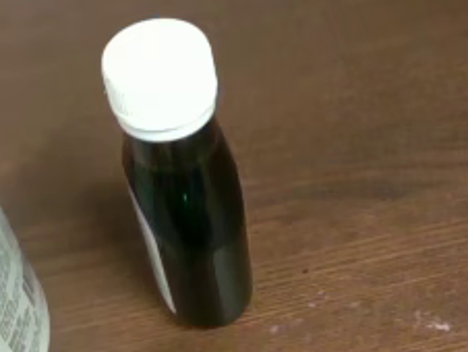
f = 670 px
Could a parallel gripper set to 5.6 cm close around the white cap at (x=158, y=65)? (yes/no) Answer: Yes
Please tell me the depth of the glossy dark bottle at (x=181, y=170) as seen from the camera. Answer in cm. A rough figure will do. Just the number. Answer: 19
